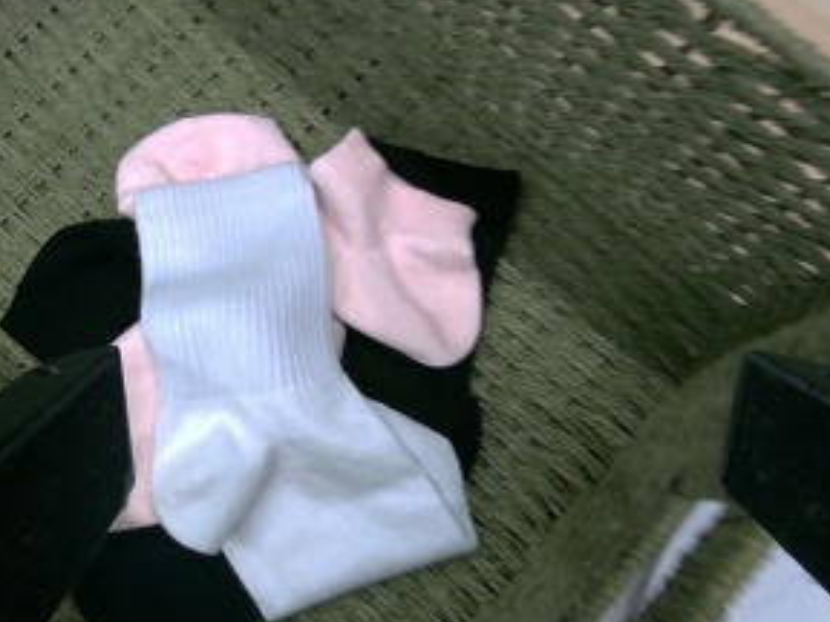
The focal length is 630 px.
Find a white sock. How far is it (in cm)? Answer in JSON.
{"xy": [306, 482], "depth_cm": 22.5}
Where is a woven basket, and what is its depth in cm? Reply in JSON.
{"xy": [750, 214], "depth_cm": 19.9}
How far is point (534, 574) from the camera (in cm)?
22.4
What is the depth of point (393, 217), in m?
0.25
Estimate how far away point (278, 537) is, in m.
0.23
